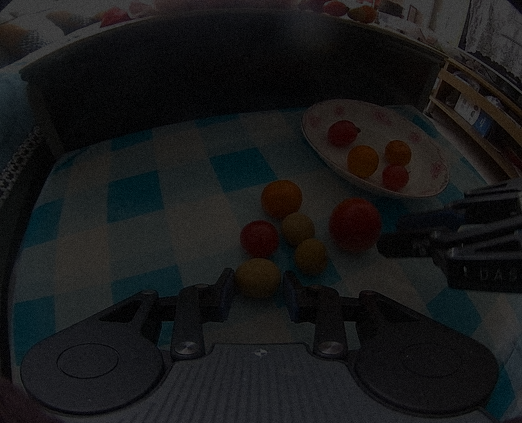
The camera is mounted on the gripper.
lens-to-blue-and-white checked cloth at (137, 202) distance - 20 cm.
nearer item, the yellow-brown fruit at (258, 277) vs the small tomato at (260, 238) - The yellow-brown fruit.
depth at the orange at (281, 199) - 18 cm.
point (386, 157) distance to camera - 24 cm.
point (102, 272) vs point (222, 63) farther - Point (222, 63).
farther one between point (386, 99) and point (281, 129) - Point (386, 99).
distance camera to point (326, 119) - 27 cm.
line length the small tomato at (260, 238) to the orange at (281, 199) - 4 cm.
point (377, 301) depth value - 9 cm.
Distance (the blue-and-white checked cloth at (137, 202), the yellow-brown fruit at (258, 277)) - 13 cm.
